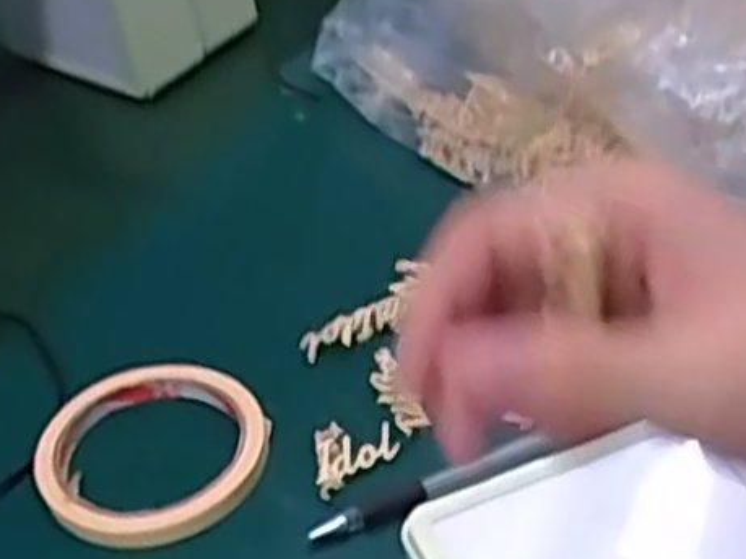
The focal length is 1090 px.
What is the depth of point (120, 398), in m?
0.455
